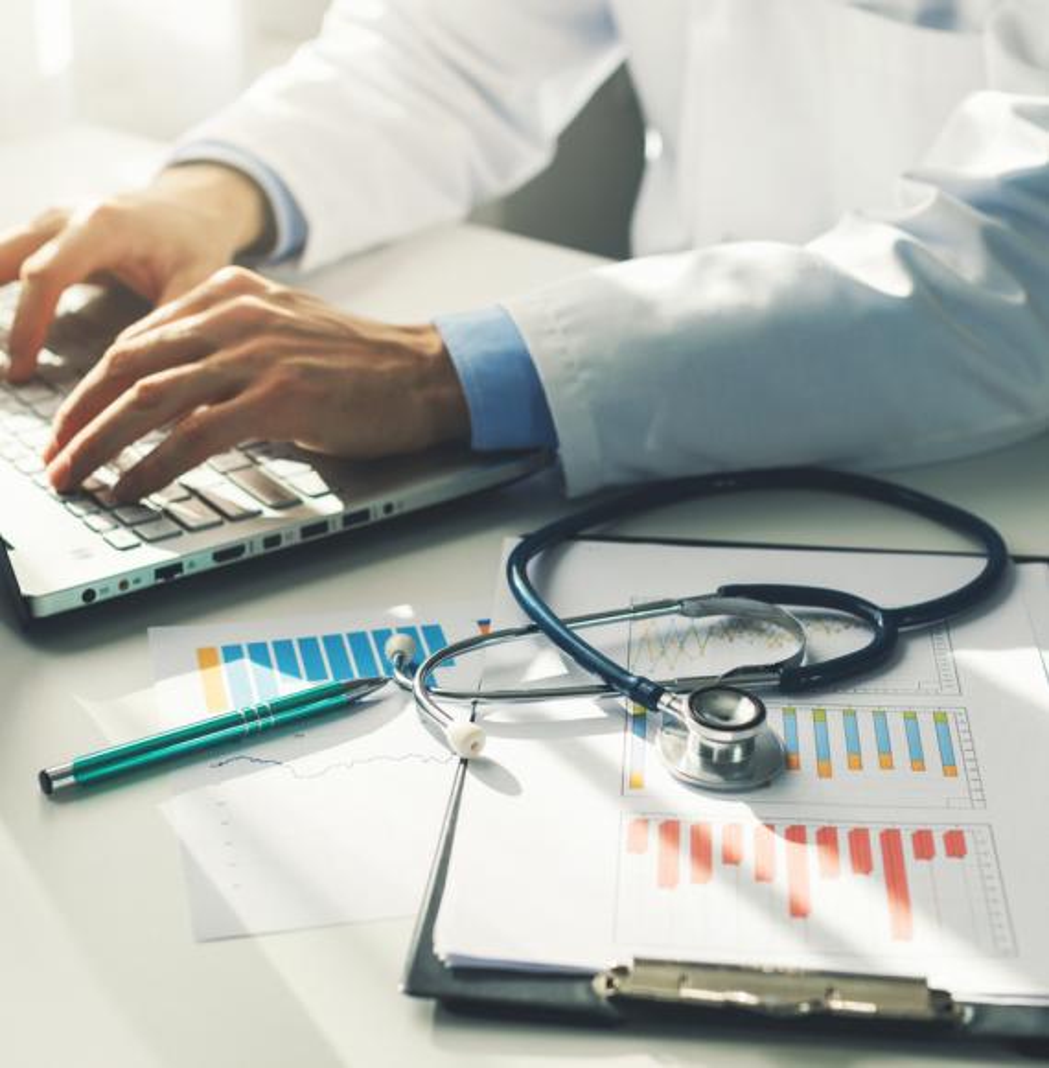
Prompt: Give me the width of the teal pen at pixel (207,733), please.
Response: approximately 1.0 cm

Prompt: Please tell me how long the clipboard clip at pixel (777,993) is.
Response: approximately 12.1 cm

